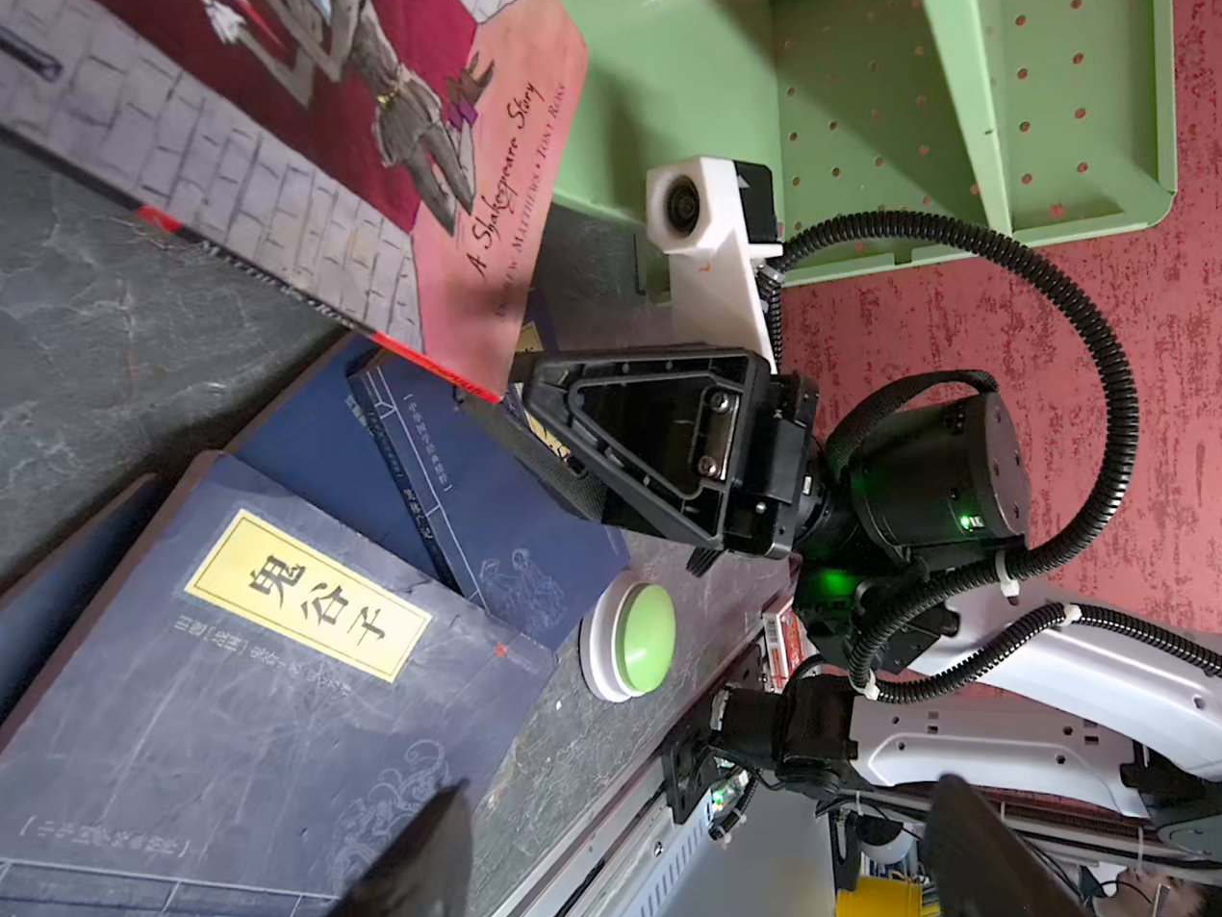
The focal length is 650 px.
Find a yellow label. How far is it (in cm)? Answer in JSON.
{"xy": [268, 579], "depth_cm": 24.0}
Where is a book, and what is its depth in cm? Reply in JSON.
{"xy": [294, 54], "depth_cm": 14.6}
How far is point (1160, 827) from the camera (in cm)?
38.6
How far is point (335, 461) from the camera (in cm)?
28.1
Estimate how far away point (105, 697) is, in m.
0.202
